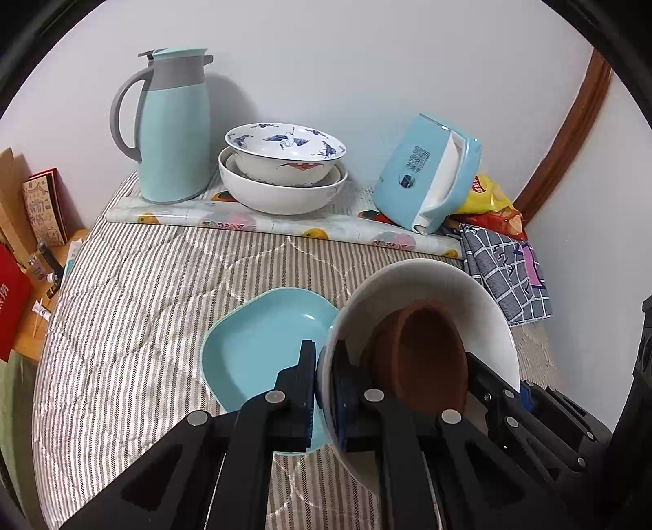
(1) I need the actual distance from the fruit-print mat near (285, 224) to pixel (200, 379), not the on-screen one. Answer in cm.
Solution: around 22.5 centimetres
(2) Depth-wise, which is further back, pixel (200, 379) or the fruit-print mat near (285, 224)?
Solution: the fruit-print mat near (285, 224)
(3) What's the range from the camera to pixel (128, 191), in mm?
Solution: around 323 millimetres
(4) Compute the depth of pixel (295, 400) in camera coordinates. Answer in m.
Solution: around 0.080 metres
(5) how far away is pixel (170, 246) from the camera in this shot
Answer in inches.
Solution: around 11.4 inches
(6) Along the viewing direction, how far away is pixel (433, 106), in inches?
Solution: around 14.4 inches
